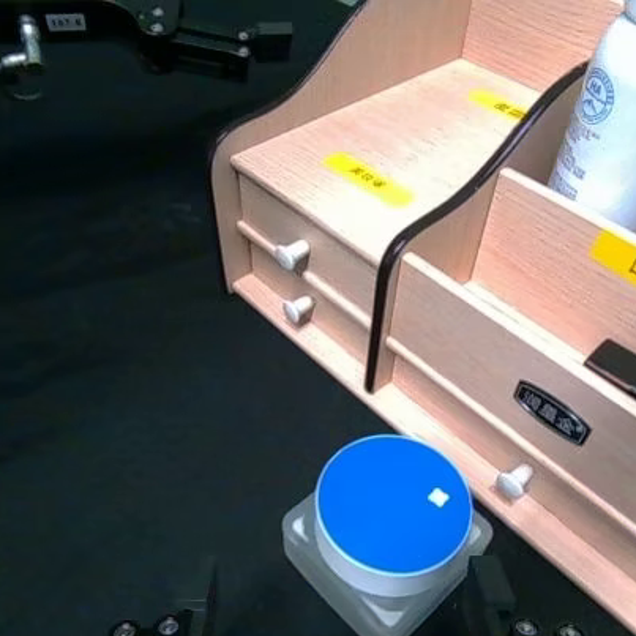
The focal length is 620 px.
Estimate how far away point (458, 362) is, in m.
0.247
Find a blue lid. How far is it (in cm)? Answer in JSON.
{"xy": [392, 497], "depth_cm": 21.4}
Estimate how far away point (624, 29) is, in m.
0.205
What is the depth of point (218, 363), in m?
0.323
